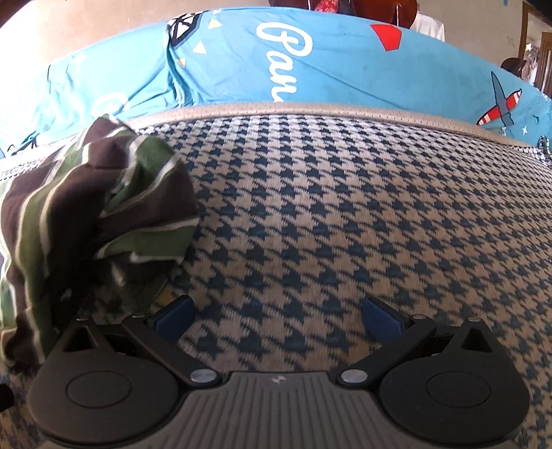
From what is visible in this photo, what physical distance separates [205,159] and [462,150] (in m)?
0.366

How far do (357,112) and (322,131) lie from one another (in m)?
0.098

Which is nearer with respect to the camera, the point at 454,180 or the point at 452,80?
the point at 454,180

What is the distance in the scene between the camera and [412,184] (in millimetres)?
234

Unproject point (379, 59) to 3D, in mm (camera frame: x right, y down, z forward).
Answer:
(165, -294, 322)

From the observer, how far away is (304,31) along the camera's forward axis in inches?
11.62

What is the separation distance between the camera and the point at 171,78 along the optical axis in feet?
1.016

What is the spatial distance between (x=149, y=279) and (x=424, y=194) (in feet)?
0.824

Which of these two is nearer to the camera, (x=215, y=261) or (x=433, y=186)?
(x=215, y=261)

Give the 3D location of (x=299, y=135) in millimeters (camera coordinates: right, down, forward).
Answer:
(24, -122, 285)

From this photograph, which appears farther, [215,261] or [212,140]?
[212,140]

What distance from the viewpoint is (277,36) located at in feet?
0.974

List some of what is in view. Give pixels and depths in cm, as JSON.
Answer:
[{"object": "cover", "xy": [310, 65], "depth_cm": 32.5}]

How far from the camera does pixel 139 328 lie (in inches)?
2.96

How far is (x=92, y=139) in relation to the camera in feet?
0.515

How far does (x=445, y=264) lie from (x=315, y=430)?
0.600 feet

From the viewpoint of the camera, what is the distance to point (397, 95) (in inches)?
13.95

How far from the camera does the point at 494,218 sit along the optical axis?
0.681ft
